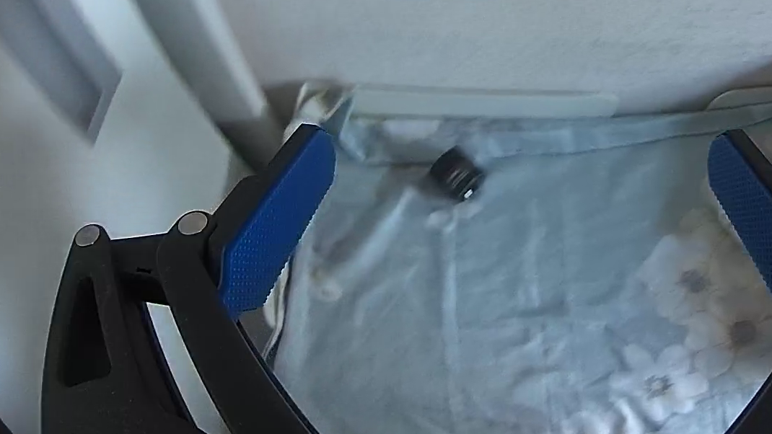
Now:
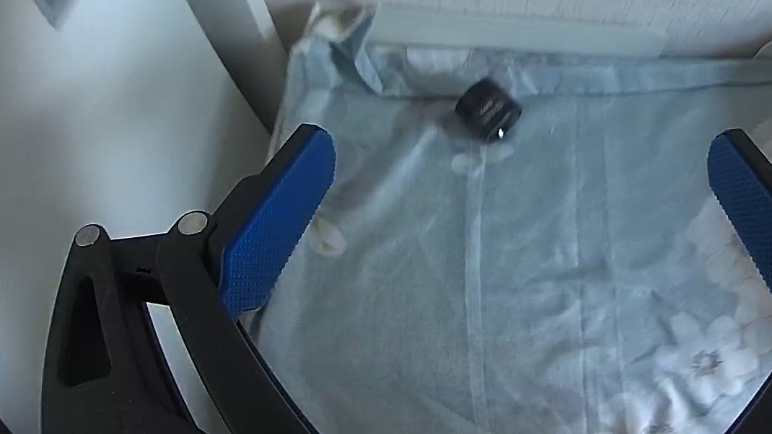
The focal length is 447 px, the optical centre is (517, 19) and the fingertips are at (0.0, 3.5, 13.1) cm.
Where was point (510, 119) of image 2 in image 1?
[477, 182]
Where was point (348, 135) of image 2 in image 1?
[338, 198]
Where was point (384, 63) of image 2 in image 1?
[366, 133]
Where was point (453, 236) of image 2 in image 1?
[431, 281]
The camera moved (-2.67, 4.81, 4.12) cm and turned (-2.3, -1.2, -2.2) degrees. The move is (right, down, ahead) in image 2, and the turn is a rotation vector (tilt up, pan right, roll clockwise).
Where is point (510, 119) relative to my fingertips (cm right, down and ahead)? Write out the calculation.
Match in image 1: (477, 182)
Lens distortion: too large to triangulate
Estimated depth ~ 34.4 cm
Right of the camera = (x - centre x) * depth / focal length = (510 - 517) * 34.4 / 447 = -0.5 cm
Down from the camera = (y - centre y) * depth / focal length = (119 - 19) * 34.4 / 447 = 7.7 cm
From the fingertips = (right, down, depth) - fingertips = (-0.5, 7.7, 34.4) - (0.0, 3.5, 13.1) = (-0.5, 4.2, 21.3) cm
Between the fingers? no
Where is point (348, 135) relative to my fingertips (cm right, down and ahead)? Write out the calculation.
Match in image 1: (338, 198)
Lens distortion: too large to triangulate
Estimated depth ~ 32.2 cm
Right of the camera ~ -13.1 cm
Down from the camera ~ 9.0 cm
From the fingertips = (right, down, depth) - fingertips = (-13.1, 9.0, 32.2) - (0.0, 3.5, 13.1) = (-13.1, 5.5, 19.1) cm
Between the fingers? no
